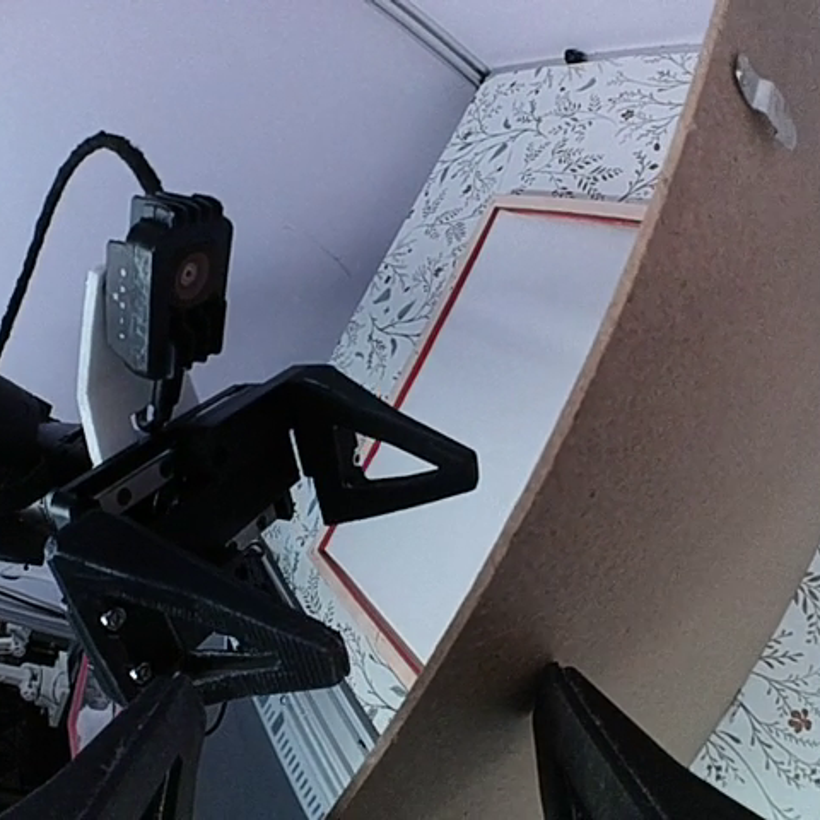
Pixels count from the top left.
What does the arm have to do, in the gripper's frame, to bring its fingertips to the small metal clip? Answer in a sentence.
Relative to the jaws and in their own frame, the small metal clip is 7 centimetres right, 11 centimetres up and 3 centimetres forward.
